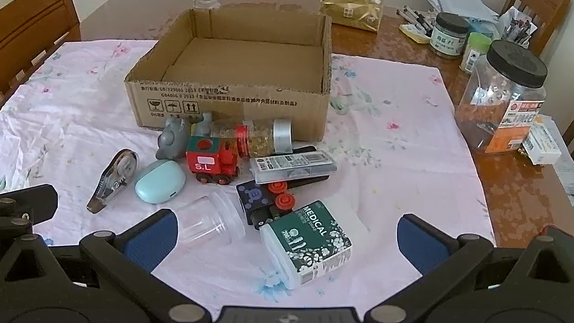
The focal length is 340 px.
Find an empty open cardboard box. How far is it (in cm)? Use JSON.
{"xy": [227, 101], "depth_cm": 39.5}
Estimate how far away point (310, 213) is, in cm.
30.9
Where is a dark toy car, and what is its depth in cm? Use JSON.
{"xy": [266, 199], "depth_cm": 33.4}
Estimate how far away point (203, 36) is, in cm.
60.0
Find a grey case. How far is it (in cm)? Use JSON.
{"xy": [294, 165], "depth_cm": 35.3}
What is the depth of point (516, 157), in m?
0.437
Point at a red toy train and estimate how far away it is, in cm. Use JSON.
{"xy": [212, 163], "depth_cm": 35.4}
